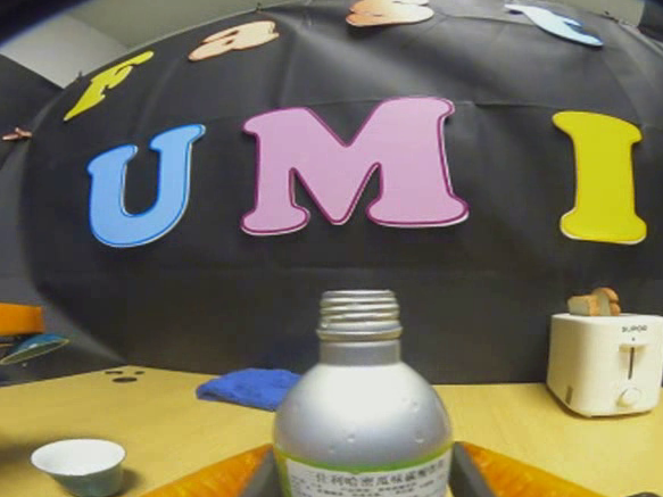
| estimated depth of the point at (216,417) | 435 millimetres |
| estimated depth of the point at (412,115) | 551 millimetres |
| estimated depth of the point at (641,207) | 455 millimetres |
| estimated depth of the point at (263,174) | 587 millimetres |
